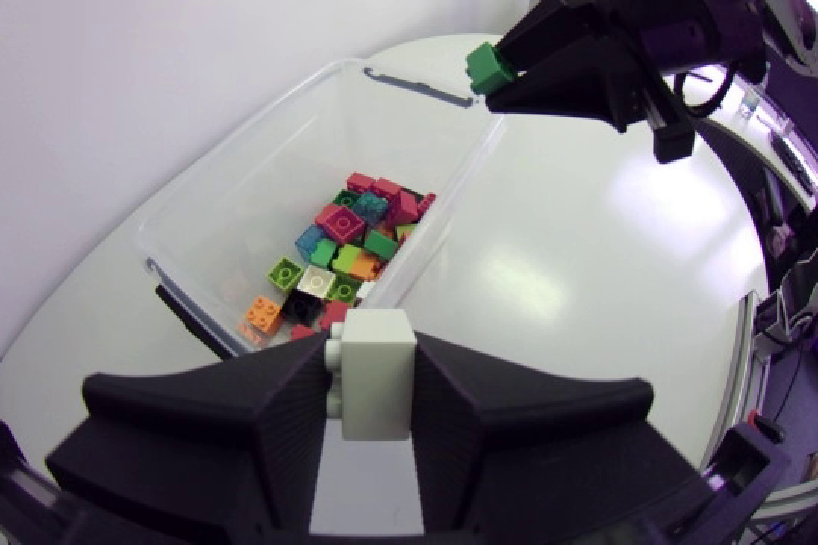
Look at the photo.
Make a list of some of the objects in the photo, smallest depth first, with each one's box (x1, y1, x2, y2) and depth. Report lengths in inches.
- lime green toy brick: [465, 42, 515, 95]; 6.4 in
- clear plastic bin: [138, 59, 501, 354]; 11.8 in
- red toy brick: [320, 300, 350, 332]; 12.8 in
- orange toy brick: [245, 297, 283, 336]; 13.3 in
- lime green toy brick: [364, 230, 397, 260]; 13.5 in
- orange toy brick: [348, 251, 379, 280]; 13.7 in
- lime green toy brick: [327, 274, 361, 304]; 13.7 in
- lime green toy brick: [332, 244, 361, 274]; 14.1 in
- red toy brick: [385, 191, 420, 229]; 14.2 in
- lime green toy brick: [309, 238, 338, 269]; 14.3 in
- lime green toy brick: [267, 257, 303, 294]; 14.4 in
- blue toy brick: [295, 226, 326, 262]; 14.5 in
- red toy brick: [315, 204, 365, 245]; 14.6 in
- blue toy brick: [351, 192, 388, 226]; 15.1 in
- red toy brick: [370, 177, 401, 201]; 15.8 in
- red toy brick: [347, 173, 376, 194]; 16.2 in

